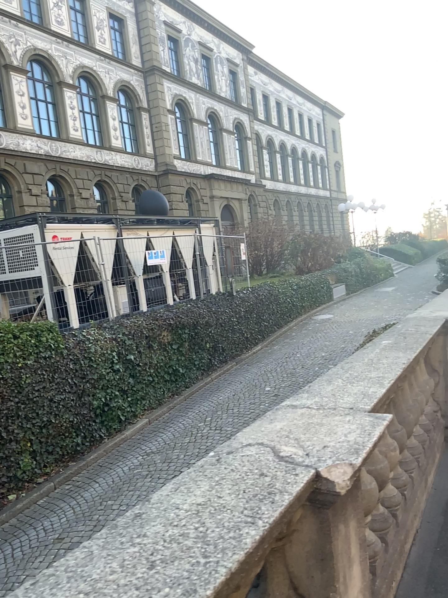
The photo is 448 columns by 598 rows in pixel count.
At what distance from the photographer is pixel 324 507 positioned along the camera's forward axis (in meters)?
1.41

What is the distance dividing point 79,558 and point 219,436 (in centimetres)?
66

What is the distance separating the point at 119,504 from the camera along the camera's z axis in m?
1.18

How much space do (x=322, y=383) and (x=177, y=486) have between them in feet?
3.41

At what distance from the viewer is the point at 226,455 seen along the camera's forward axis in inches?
54.1

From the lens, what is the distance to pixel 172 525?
1021 millimetres

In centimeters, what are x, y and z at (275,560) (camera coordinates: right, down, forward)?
(16, 80, 148)

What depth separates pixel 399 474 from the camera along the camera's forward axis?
9.40ft

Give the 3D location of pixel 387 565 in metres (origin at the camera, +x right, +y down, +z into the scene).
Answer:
(0.76, 1.26, 2.28)

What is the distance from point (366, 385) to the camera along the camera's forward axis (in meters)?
2.05

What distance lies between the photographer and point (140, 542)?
3.18 feet

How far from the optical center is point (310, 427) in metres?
1.57

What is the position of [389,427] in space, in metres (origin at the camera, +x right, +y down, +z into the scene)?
(0.97, 0.79, 2.88)

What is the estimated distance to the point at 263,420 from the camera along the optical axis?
1670mm
